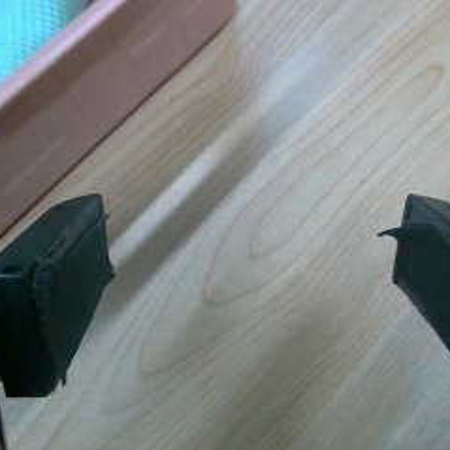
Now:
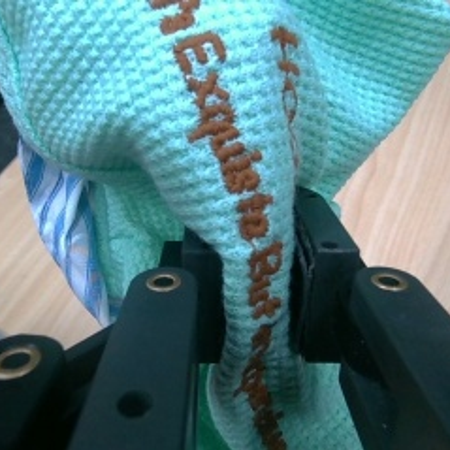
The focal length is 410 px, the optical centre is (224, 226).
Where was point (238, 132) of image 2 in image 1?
out of view
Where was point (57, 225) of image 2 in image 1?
out of view
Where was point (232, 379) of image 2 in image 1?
out of view
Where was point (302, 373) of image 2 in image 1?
out of view
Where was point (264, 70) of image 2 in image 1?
out of view
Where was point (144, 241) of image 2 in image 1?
out of view
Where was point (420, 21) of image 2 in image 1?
out of view
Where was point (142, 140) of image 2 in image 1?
out of view
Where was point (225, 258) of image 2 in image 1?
out of view
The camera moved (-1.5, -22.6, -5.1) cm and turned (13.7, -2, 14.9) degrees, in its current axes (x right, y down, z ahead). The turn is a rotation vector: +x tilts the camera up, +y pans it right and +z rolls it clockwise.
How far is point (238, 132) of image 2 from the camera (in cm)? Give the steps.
Match in image 1: out of view, so can't triangulate
Estimated depth ≈ 7.3 cm
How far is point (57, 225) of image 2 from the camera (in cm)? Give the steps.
Match in image 1: out of view, so can't triangulate
Estimated depth ≈ 10.4 cm
